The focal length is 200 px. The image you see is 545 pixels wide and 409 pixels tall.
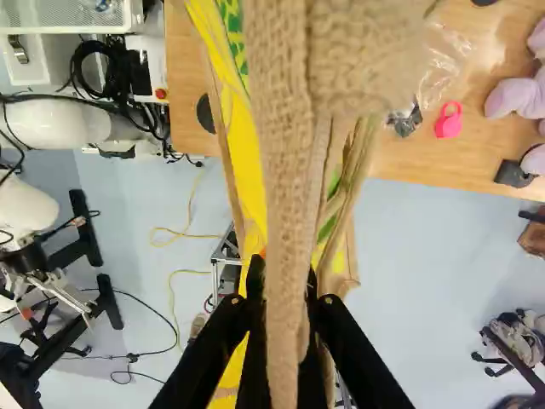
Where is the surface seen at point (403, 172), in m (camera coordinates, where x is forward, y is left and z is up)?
(0.521, -0.318, 0.104)

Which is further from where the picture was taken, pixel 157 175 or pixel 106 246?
pixel 106 246

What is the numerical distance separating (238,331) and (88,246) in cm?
179.1

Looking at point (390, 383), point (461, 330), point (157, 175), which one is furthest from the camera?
point (461, 330)

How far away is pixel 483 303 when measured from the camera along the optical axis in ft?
5.278

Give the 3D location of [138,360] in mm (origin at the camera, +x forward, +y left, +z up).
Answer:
(1928, 1349, -1409)

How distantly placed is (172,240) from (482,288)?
7.720ft

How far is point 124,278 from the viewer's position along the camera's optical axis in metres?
1.548

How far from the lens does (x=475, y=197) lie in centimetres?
126.7

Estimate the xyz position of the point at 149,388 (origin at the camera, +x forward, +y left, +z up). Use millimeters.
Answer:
(2110, 1367, -1846)

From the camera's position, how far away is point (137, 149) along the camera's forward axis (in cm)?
68.3

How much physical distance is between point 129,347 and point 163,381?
0.556 m

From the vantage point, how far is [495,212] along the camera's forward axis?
51.49 inches

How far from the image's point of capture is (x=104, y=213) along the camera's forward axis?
4.416ft

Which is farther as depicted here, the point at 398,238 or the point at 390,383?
the point at 398,238

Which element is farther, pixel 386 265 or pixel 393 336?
pixel 393 336

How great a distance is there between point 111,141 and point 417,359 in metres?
2.708

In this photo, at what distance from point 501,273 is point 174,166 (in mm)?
2430

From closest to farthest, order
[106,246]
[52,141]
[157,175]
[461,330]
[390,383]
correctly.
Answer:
[390,383] < [52,141] < [157,175] < [106,246] < [461,330]

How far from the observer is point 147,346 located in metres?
1.845

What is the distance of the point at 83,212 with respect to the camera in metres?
1.325

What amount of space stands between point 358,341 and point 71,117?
0.624 m

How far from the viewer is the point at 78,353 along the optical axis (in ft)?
6.046
